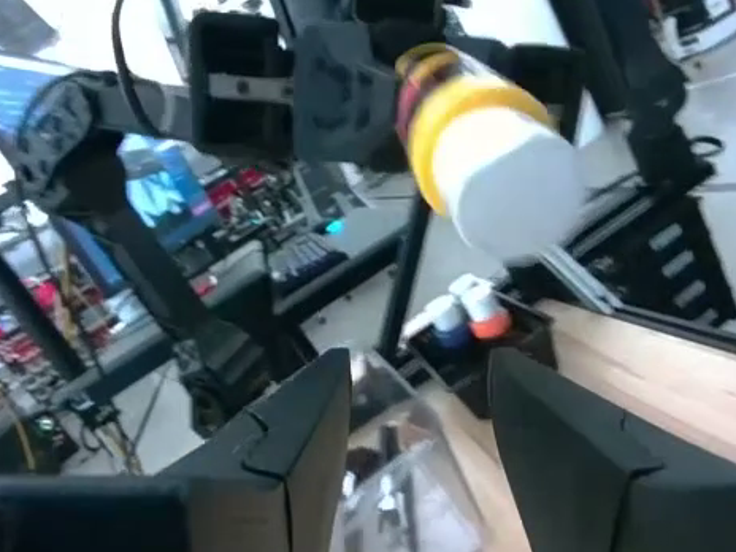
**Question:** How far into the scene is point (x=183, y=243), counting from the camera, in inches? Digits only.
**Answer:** 52.2

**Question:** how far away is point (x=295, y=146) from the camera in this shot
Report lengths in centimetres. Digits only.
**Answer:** 22.8

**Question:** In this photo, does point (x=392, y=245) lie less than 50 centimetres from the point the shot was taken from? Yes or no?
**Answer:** No

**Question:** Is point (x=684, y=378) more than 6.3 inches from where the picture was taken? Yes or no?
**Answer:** Yes

